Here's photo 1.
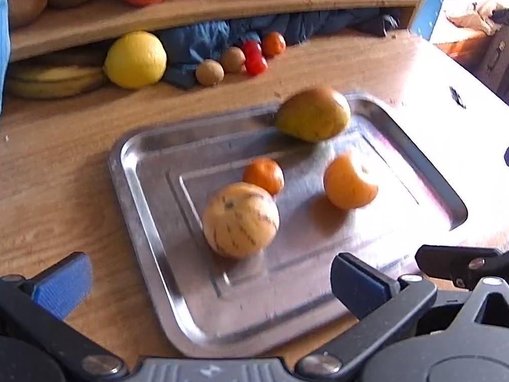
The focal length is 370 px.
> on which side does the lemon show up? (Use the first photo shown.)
left
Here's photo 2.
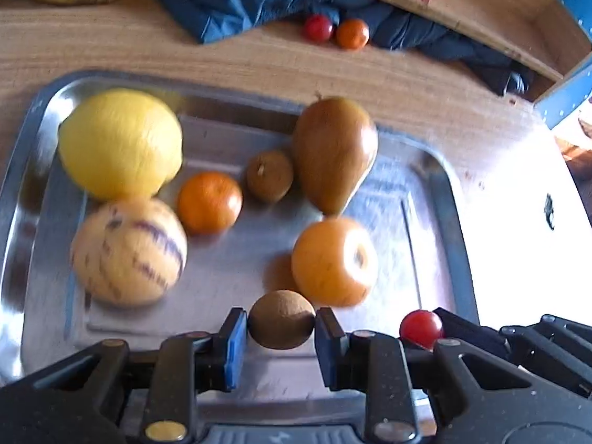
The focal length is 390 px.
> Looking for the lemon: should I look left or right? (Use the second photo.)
left
